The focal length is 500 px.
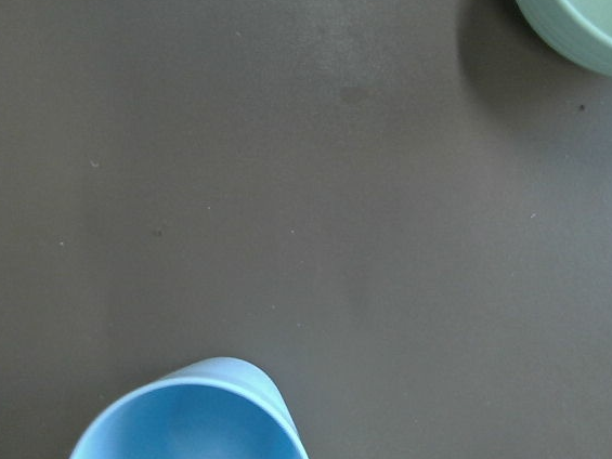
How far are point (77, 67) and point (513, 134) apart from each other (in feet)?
0.691

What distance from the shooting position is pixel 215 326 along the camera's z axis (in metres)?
0.232

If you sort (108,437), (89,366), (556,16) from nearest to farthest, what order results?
(108,437), (556,16), (89,366)

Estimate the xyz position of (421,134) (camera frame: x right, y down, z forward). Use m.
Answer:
(0.055, -0.045, 0.241)

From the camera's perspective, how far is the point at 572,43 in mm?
203

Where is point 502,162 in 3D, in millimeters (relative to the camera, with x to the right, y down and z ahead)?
(94, -32, 241)

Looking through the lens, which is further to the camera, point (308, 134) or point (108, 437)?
point (308, 134)

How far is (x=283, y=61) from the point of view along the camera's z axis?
24.0cm

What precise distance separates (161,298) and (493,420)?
165mm

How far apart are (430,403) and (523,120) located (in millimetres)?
142

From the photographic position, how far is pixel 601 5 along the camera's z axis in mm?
242

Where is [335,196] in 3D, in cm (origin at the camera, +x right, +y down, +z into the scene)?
(1.4, -1.6, 23.8)

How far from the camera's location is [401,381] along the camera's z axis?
0.234 meters

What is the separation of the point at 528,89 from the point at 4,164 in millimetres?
251

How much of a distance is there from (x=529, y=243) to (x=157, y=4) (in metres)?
0.211

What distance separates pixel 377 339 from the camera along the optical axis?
235mm

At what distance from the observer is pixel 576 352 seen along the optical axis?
0.238 m

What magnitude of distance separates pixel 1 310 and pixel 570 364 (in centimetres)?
26.7

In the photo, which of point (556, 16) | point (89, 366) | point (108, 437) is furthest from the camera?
point (89, 366)

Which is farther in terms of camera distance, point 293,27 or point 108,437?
point 293,27

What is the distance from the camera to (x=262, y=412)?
0.229 meters

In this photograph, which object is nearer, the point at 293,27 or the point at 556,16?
the point at 556,16

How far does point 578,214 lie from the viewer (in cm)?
24.2
